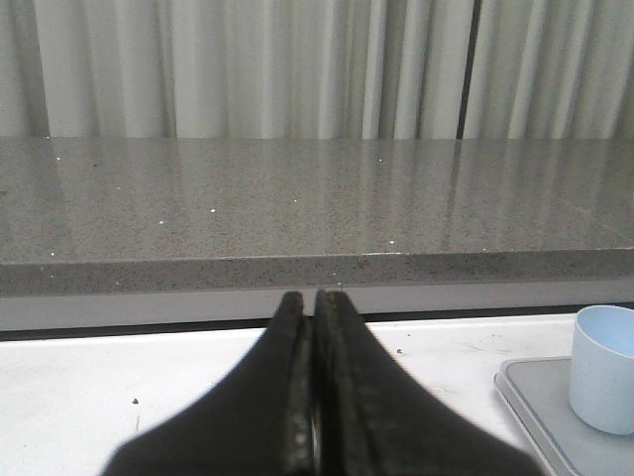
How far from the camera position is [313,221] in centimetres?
65.8

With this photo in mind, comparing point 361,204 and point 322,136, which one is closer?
point 361,204

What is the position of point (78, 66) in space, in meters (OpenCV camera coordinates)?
(-0.520, -0.324, 1.065)

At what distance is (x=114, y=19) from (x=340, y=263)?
80.1 centimetres

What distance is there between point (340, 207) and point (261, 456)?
2.169 feet

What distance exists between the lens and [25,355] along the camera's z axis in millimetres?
532

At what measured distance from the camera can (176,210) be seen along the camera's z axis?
0.69 m

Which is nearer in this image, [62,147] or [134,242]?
[134,242]

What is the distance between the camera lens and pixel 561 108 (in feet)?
3.95

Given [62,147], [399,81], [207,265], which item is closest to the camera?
[207,265]

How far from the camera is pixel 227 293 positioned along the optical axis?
569 millimetres

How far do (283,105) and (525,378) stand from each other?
844 mm

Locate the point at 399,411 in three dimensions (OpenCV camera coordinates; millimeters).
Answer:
(11, 27, 67)

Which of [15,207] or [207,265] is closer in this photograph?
[207,265]

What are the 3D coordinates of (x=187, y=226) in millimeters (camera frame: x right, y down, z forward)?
(-170, 14, 633)

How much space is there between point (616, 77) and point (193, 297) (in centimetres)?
115.4

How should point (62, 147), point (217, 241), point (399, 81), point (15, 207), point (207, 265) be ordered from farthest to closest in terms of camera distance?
point (399, 81) > point (62, 147) > point (15, 207) > point (217, 241) > point (207, 265)

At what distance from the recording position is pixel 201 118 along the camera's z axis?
111.9cm

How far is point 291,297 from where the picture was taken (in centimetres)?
12.0

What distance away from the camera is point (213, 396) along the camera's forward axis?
0.07 metres

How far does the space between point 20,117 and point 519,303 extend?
1091 millimetres

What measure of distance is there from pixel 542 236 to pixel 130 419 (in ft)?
1.70

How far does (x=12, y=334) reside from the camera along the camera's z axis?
562 millimetres
